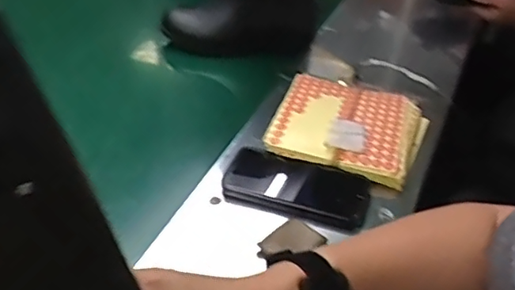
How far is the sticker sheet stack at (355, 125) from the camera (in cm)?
74.1
